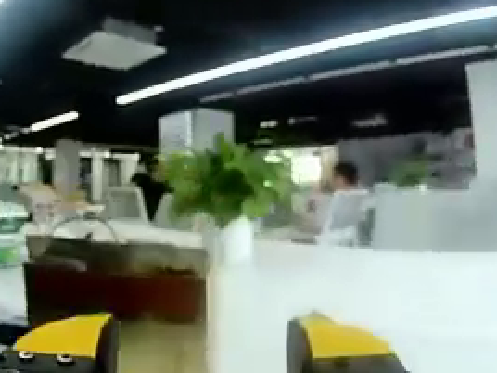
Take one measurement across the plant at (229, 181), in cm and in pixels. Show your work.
Actual size ~ 20.9 cm
Edges: (217, 136), (238, 215)
Size in pixels = sqrt((238 - 217)**2 + (215 - 136)**2) = 82 px
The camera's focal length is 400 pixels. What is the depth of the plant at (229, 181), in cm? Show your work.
Distance from the camera = focal length * actual size / size in pixels = 400 * 20.9 / 82 = 102.0 cm
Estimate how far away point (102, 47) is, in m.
4.313
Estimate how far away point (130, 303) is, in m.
0.220
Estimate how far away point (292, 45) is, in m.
4.563
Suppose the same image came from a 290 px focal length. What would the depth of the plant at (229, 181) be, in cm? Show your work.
Distance from the camera = focal length * actual size / size in pixels = 290 * 20.9 / 82 = 73.9 cm
